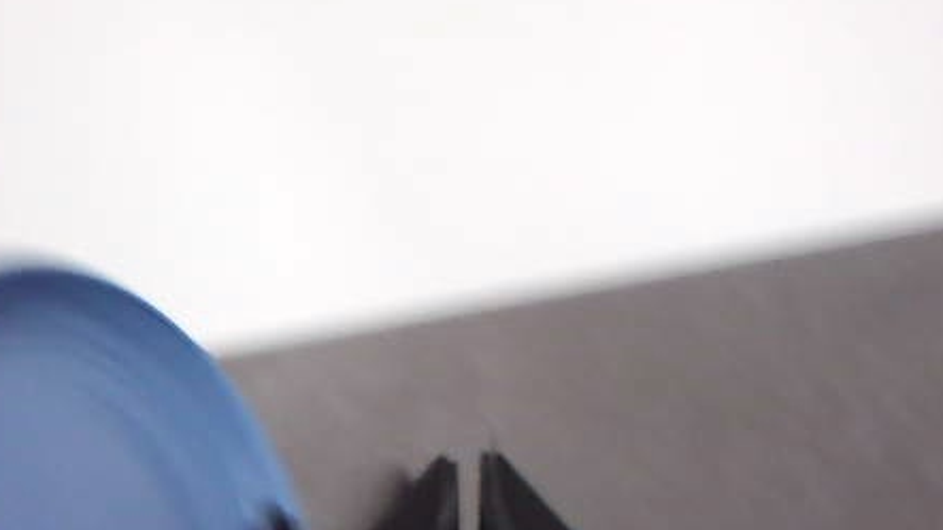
(1) Tool tip moves 40 cm along its heading. Still short of the blue plate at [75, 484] afterwards?
Solution: No.
(2) What is the lateral distance, with direction, from the gripper tips to the blue plate?
Solution: Left by 13.9 cm.
